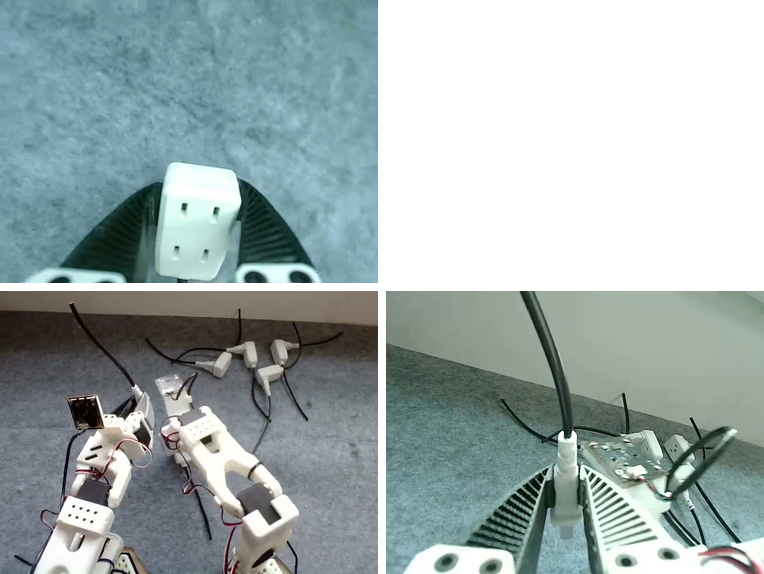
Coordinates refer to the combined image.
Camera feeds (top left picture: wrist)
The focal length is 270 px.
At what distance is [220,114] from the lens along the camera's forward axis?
5.16 inches

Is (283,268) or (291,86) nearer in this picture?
(283,268)

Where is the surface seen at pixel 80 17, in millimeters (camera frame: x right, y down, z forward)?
(-54, -58, 125)

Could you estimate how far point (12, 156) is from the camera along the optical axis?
136 mm

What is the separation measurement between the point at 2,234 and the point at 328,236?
0.17 m

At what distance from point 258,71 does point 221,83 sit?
0.062ft

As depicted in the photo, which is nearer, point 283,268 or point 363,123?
point 283,268

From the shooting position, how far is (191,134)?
13.3 centimetres

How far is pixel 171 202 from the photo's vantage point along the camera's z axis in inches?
4.17

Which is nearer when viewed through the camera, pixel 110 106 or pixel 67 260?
pixel 67 260

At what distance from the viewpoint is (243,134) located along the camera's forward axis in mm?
132

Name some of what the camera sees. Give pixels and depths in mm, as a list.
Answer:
- white outlet socket (198, 222): 109 mm

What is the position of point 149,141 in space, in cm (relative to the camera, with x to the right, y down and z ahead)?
(-2.4, 0.0, 13.4)

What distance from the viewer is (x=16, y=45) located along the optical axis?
127mm

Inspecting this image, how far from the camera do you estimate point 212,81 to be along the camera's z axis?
5.07 inches

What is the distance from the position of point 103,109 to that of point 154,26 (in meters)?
0.05

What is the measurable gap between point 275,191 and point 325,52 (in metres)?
0.07

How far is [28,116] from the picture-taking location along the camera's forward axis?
13.3cm
